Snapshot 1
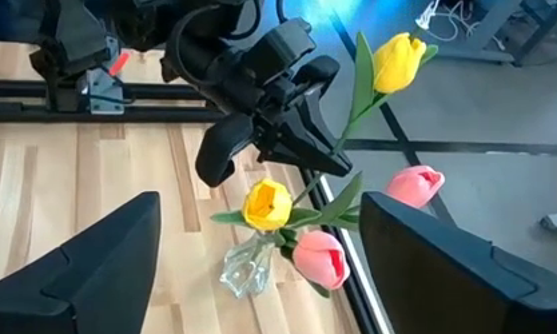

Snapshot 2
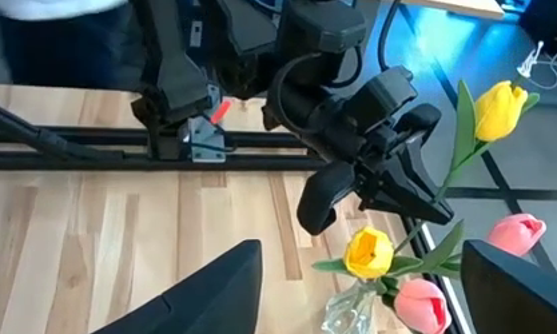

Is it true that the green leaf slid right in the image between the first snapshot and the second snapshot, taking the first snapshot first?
yes

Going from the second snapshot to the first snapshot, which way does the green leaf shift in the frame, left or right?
left

